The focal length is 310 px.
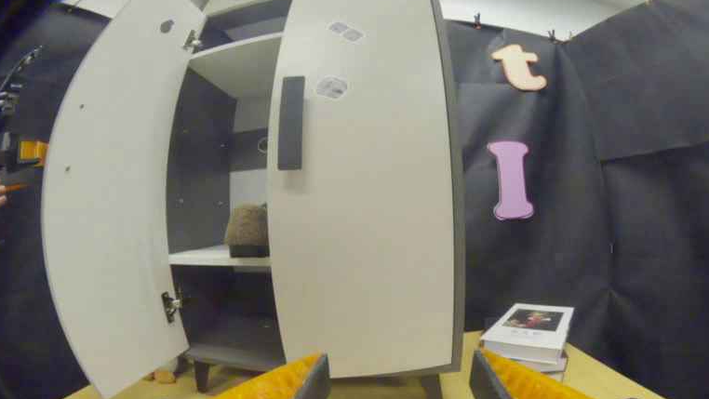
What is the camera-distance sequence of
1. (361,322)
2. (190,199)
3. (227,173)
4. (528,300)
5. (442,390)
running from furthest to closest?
1. (528,300)
2. (227,173)
3. (190,199)
4. (442,390)
5. (361,322)

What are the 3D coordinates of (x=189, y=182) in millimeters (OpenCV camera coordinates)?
(-348, -51, 558)

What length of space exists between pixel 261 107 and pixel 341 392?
78.2 centimetres

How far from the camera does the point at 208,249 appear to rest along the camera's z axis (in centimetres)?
55.8

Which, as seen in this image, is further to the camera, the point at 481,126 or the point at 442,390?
the point at 481,126

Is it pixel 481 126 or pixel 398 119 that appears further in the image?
pixel 481 126

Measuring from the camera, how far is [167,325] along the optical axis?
15.41 inches

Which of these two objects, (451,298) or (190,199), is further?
(190,199)

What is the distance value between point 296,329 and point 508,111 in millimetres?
1026

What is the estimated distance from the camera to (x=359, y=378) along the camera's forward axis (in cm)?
49.5

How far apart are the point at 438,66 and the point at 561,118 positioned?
0.834 meters

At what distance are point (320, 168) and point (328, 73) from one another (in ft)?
0.529

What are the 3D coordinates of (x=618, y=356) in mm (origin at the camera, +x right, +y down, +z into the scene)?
(991, 643, 629)

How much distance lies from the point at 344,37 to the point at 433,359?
575 mm

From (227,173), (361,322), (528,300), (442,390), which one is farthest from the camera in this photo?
(528,300)

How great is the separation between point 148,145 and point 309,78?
0.971 feet

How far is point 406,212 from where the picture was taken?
39.2 centimetres

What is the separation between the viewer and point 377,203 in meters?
0.391

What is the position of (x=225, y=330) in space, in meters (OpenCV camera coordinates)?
(-0.273, 0.287, 0.510)

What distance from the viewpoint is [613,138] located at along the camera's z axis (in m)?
0.764

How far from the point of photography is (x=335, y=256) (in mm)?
381

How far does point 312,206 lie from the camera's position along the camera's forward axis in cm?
38.4

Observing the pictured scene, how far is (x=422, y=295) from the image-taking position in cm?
38.3
